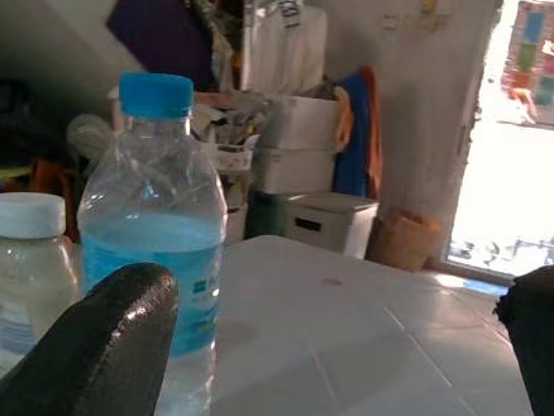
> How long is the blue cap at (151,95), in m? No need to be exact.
I'd say 0.03 m.
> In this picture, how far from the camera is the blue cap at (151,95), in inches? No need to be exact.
8 in, roughly.
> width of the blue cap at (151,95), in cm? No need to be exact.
It measures about 2 cm.
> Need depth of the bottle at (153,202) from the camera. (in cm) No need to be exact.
Looks like 22 cm.
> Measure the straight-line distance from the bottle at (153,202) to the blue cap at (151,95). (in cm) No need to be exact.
Around 4 cm, point to point.
